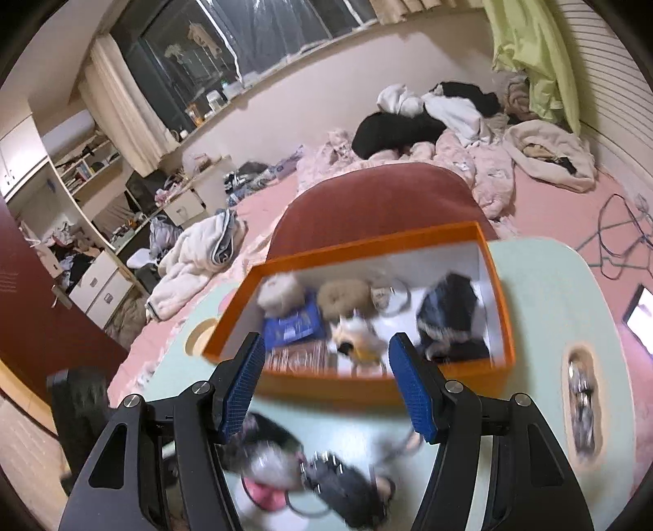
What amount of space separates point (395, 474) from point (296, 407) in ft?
0.350

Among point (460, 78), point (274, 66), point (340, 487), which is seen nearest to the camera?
point (340, 487)

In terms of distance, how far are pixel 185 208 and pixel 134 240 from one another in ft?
2.291

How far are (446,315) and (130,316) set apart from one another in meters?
2.123

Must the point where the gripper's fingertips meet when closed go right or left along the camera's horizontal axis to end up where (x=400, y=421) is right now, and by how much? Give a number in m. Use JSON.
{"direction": "right", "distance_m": 0.055}

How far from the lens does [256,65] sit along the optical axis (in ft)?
3.411

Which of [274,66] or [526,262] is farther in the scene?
[274,66]

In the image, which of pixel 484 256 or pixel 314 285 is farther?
pixel 314 285

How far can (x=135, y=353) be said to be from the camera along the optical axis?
75.7 cm

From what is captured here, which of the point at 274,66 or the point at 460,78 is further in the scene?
the point at 274,66

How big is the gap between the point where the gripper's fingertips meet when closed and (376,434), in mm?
94

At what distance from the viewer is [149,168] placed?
59.36 inches

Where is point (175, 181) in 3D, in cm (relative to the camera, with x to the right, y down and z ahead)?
(-111.4, -69.3, 153.5)

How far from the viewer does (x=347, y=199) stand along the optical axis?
331mm

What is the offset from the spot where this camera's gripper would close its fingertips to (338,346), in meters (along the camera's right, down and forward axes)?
(0.010, 0.023, 0.073)

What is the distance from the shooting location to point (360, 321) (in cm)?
20.5

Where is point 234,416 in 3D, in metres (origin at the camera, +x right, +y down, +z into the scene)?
(-0.031, 0.048, 0.071)

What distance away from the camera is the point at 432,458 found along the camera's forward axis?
124 millimetres

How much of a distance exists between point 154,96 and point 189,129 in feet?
1.573

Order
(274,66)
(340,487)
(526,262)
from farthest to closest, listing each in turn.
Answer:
(274,66), (526,262), (340,487)

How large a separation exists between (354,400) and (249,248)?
0.625 metres

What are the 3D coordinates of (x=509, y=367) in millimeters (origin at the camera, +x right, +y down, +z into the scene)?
(92, 46, 94)

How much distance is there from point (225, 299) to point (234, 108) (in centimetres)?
140.6

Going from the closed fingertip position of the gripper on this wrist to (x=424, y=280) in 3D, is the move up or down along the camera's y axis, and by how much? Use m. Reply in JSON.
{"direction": "up", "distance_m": 0.031}

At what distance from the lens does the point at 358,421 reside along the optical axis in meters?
0.170

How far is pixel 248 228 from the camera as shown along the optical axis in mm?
1084

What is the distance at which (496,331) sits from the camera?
0.428 ft
